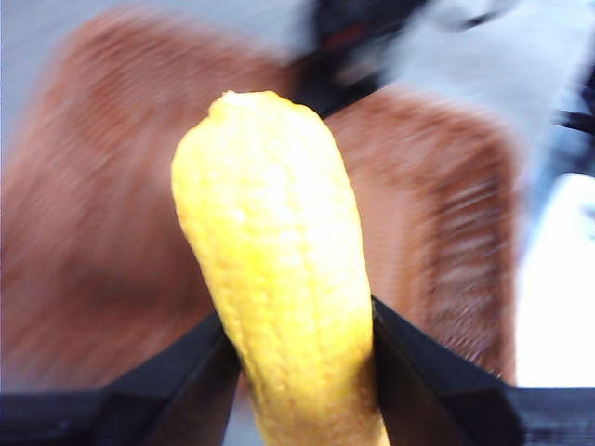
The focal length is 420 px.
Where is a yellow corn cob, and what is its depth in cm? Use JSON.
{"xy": [280, 269], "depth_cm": 8.5}
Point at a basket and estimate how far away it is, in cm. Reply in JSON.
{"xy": [103, 233], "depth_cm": 26.5}
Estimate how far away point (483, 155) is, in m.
0.290
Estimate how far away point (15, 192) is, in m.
0.224
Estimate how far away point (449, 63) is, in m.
0.418
